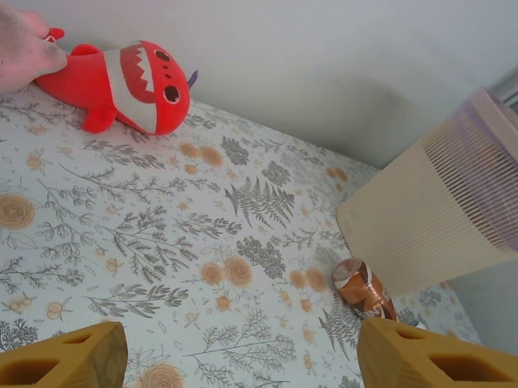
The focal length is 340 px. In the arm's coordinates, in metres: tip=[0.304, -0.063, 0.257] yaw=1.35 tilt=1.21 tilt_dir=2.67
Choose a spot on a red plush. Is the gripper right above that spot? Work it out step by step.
Red plush: pixel (135, 85)
Where the gripper would land: below the picture
Error right in the picture ≈ -0.035 m
Error up in the picture ≈ 0.347 m
Picture right, in the arm's axes = (cos(yaw), sin(yaw)) = (cos(1.35), sin(1.35)) = (0.219, 0.976)
Picture up, in the arm's axes = (-sin(yaw), cos(yaw)) = (-0.976, 0.219)
Move = error right · picture right + error up · picture up = -0.035 · (0.219, 0.976) + 0.347 · (-0.976, 0.219) = (-0.346, 0.042) m
Target = tip + move = (0.304, -0.063) + (-0.346, 0.042) = (-0.042, -0.021) m
Length of the move = √((-0.346)² + 0.042²) = 0.349 m
Lined up (within 0.02 m)? 0.349 ≥ 0.02, so no
